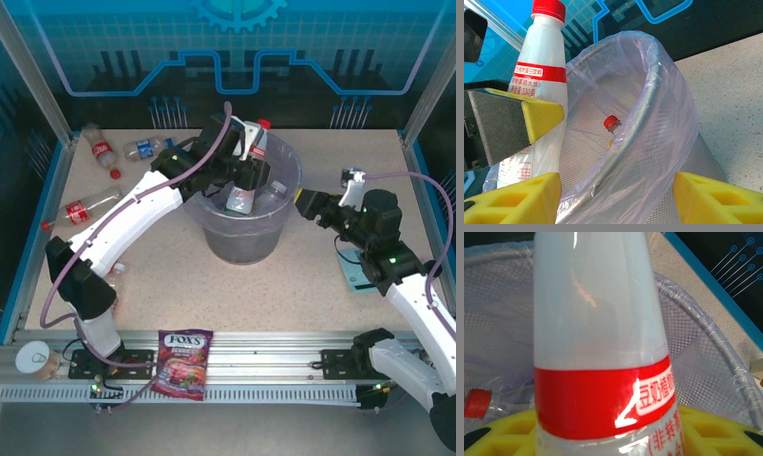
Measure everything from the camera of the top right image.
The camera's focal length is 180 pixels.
Q1. how far sideways is the red-capped bottle @ (612, 125) from the tool tip
A1. 0.5 cm to the left.

Q2. Along the gripper's pointing direction, how far is the fingertip plane from the red-capped bottle @ (612, 125)?
A) 52.1 cm
B) 23.9 cm
A2. B

